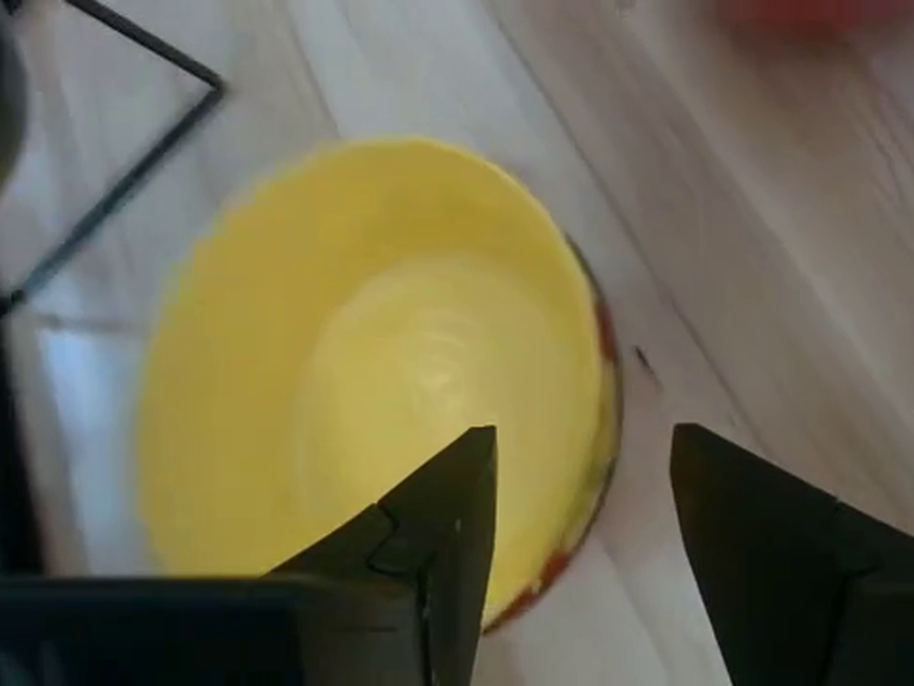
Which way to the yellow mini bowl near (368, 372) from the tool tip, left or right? That's left.
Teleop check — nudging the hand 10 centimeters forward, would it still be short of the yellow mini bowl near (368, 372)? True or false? false
